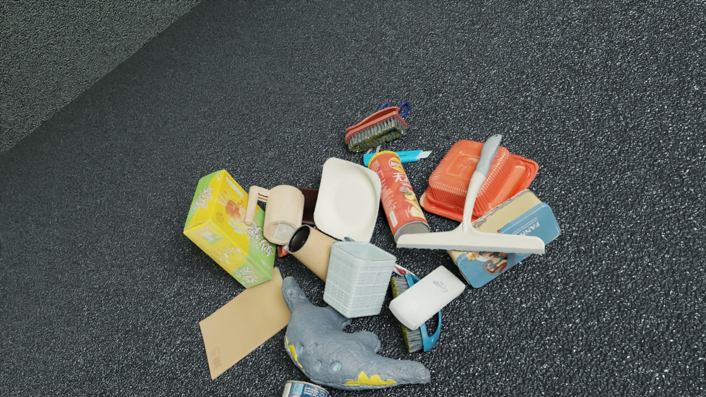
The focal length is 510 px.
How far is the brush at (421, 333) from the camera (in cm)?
83.7
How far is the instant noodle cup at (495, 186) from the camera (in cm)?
93.0
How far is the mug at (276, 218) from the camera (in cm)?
108.3
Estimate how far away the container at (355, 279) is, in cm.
88.6
